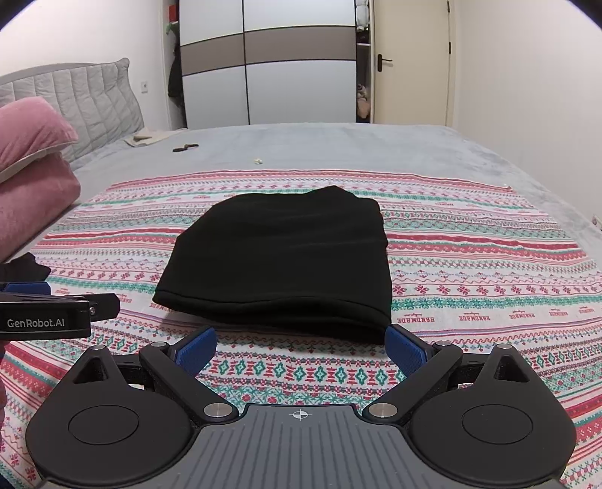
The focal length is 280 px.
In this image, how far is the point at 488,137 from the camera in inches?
55.99

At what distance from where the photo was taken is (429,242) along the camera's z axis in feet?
1.226

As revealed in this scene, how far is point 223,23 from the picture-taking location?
4.881 ft

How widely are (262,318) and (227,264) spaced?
0.270ft

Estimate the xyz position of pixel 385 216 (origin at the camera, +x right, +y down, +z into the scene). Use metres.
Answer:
(0.130, -0.068, 0.437)

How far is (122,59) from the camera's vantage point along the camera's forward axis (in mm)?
1136

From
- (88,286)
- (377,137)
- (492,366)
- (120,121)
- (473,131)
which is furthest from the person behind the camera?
(473,131)

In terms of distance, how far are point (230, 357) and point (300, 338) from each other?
6.6cm

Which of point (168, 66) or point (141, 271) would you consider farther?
point (168, 66)

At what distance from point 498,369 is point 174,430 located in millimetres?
92

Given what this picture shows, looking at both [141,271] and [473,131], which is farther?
[473,131]

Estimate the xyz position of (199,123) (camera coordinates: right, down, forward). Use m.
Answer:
(-0.851, -1.089, 1.967)

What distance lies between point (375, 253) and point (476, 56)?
2071mm

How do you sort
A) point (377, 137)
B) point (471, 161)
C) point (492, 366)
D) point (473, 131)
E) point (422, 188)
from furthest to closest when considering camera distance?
1. point (473, 131)
2. point (377, 137)
3. point (471, 161)
4. point (422, 188)
5. point (492, 366)

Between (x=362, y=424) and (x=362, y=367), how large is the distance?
0.182m

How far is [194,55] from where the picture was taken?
1.642 metres

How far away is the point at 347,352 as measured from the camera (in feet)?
0.769

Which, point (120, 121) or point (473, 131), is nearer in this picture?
point (120, 121)

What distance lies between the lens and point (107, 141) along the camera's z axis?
1168mm

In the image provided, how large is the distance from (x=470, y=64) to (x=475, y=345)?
218.3 centimetres

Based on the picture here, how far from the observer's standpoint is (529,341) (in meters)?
0.217

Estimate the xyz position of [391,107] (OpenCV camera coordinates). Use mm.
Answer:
(699, -1212, 1950)

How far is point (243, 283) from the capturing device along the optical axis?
0.268 meters
